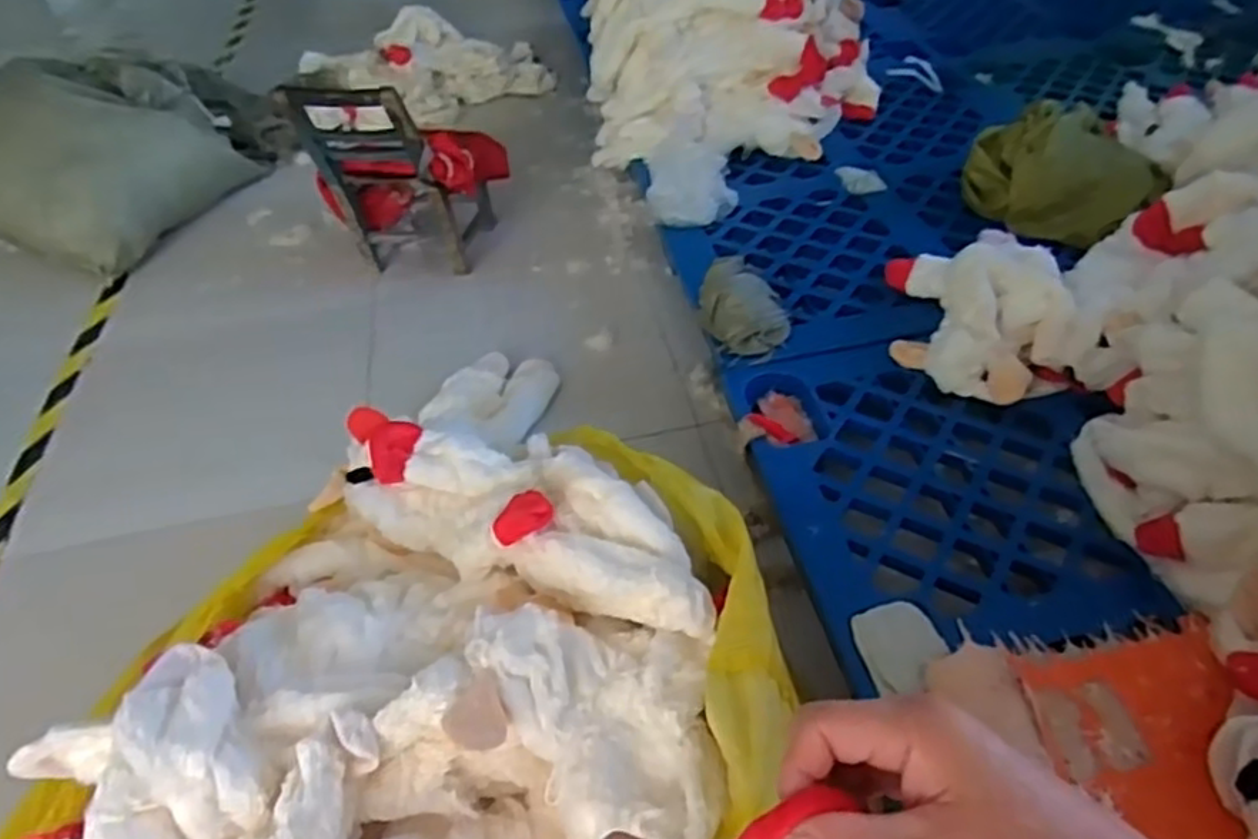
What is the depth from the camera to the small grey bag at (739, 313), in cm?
149.8
